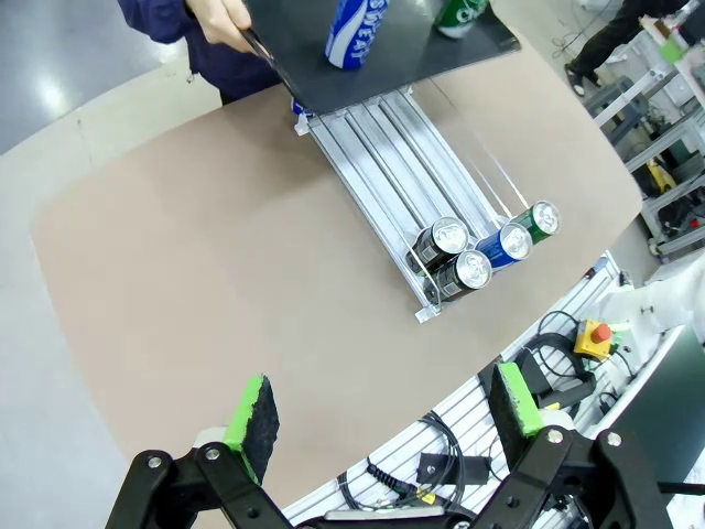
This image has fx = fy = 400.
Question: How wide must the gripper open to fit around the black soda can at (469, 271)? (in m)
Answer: Close to 0.048 m.

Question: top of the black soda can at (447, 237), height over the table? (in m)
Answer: Its top is 0.127 m up.

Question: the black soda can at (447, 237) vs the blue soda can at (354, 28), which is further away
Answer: The black soda can is further.

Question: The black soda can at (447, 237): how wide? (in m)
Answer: Close to 0.050 m.

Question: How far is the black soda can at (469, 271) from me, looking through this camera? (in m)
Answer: I'd estimate 0.494 m.

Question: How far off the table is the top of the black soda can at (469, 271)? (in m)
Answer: Its top is 0.127 m up.

